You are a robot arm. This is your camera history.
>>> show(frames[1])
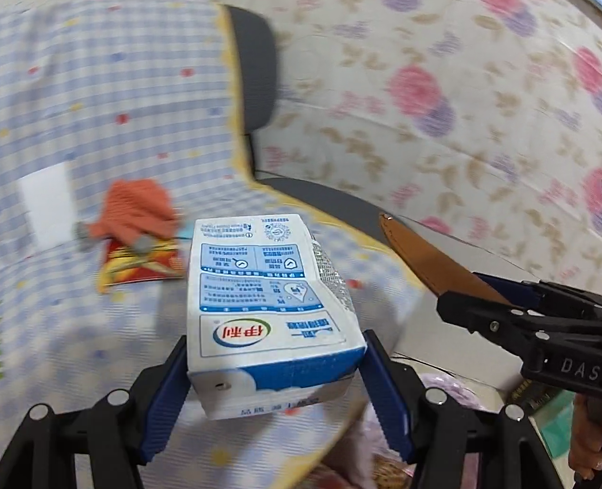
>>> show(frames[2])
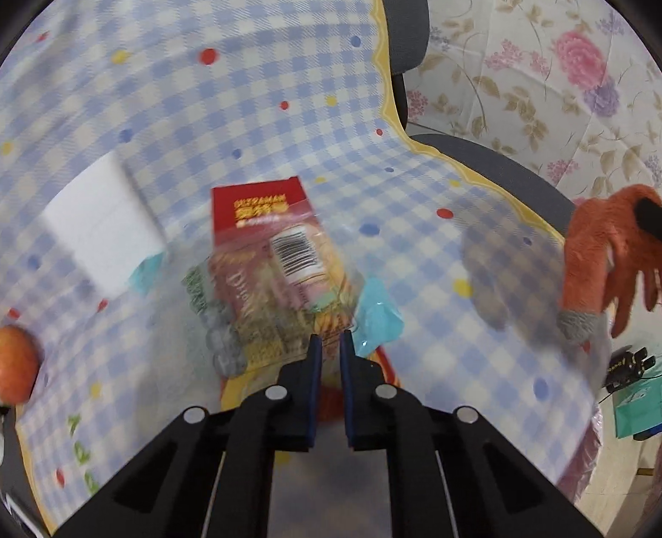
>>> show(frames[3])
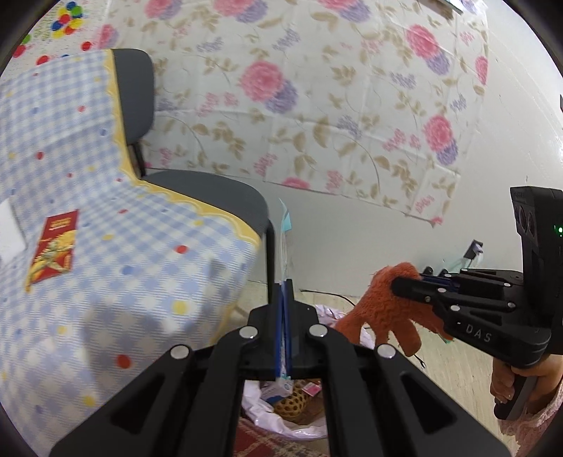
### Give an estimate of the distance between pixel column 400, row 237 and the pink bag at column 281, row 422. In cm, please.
About 63.1 centimetres.

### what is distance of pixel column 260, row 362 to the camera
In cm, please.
About 6.6 centimetres.

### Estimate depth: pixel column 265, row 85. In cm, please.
About 43.4 centimetres.

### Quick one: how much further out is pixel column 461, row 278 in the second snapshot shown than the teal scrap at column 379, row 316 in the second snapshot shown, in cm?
About 2.5 centimetres.

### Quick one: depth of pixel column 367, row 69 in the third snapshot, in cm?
About 37.7 centimetres.

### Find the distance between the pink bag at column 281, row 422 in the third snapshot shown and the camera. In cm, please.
About 23.6 centimetres.

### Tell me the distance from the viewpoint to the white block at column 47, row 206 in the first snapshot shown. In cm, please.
About 25.1 centimetres.

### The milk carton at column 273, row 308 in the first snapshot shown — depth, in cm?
About 11.5 centimetres.

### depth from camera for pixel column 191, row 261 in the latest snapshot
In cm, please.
About 22.9 centimetres.

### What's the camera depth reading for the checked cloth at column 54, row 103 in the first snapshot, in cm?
About 24.0 centimetres.

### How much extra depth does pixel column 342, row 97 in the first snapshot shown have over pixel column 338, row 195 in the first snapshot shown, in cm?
About 7.4 centimetres.

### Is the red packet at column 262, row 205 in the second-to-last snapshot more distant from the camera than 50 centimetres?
No.

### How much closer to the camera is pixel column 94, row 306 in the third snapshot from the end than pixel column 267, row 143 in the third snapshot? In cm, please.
32.2 centimetres.

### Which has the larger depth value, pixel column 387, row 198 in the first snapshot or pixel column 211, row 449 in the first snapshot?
Pixel column 387, row 198 in the first snapshot.

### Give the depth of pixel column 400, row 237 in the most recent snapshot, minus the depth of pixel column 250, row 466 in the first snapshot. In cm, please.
48.1 centimetres.

